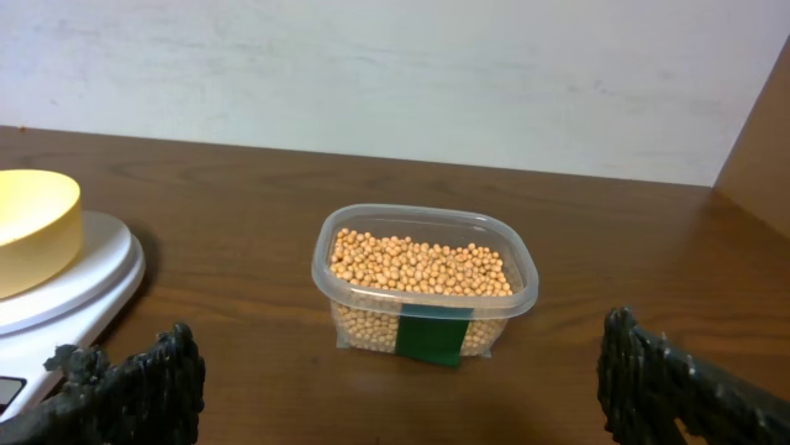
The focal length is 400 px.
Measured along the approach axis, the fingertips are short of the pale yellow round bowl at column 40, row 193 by 8.6 inches.
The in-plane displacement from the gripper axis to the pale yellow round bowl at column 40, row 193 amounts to 10.9 inches left and 1.5 inches down.
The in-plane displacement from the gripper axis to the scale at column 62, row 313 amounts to 8.7 inches left and 3.8 inches down.
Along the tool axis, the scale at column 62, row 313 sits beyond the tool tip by 5.6 inches.
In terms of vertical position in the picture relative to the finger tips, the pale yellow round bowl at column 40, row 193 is further up.
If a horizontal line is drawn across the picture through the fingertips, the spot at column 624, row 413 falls below it.
